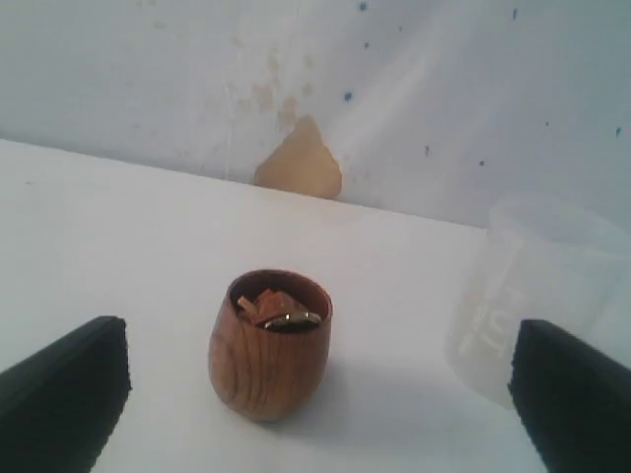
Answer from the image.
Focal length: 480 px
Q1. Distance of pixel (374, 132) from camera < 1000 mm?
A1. yes

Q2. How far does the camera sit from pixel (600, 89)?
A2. 565 mm

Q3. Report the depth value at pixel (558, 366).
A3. 100 mm

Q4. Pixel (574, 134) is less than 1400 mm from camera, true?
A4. yes

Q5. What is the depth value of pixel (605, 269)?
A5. 306 mm

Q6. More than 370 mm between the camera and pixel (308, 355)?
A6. no

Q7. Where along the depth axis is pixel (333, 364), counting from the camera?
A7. 355 mm

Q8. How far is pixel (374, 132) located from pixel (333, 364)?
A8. 314 mm

